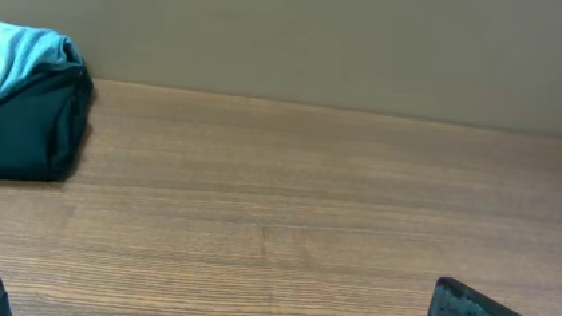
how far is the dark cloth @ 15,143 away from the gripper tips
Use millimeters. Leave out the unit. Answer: 342
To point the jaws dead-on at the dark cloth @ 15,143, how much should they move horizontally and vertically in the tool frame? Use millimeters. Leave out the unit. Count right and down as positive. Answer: (-183, 95)
